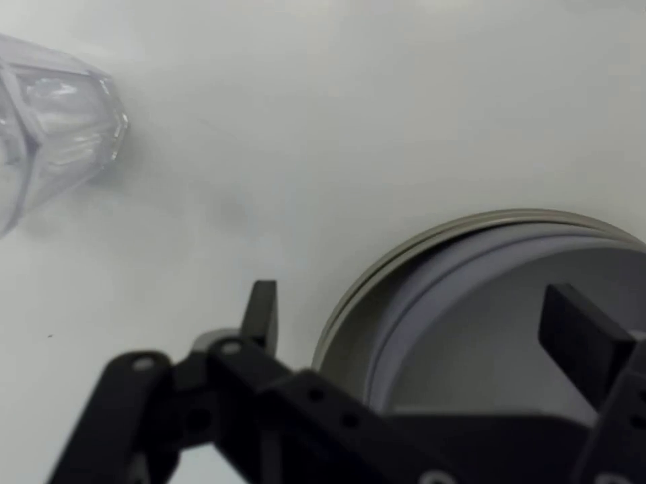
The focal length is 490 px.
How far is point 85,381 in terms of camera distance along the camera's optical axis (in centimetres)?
33.1

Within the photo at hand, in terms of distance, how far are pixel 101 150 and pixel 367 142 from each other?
0.145 m

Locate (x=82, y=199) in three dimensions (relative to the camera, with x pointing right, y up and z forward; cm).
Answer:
(-14.4, 2.5, 29.4)

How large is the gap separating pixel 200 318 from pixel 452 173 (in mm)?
181

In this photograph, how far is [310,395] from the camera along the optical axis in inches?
3.58

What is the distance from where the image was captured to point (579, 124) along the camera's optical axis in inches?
11.12

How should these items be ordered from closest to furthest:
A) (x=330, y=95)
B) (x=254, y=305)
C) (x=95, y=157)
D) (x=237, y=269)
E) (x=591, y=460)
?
(x=591, y=460), (x=254, y=305), (x=95, y=157), (x=330, y=95), (x=237, y=269)

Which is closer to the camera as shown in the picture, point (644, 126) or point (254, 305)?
point (254, 305)

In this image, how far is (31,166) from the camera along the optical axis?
174mm

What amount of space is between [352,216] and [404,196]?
3.3 cm

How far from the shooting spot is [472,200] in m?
0.295

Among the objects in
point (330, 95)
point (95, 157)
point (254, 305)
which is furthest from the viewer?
point (330, 95)

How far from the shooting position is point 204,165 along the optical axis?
0.944ft

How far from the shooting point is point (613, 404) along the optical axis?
9.0cm

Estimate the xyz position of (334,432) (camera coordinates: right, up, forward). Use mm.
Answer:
(2, -32, 81)

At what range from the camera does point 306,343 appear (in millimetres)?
322

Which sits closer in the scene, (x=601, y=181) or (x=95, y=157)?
(x=95, y=157)

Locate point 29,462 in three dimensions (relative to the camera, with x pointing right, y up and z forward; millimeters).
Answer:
(-210, -158, 352)

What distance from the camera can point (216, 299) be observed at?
31.3 cm

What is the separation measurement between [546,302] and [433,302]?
0.274 ft

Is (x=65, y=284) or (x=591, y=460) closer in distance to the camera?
(x=591, y=460)

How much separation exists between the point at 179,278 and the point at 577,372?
0.235 metres

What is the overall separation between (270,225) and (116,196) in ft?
0.303
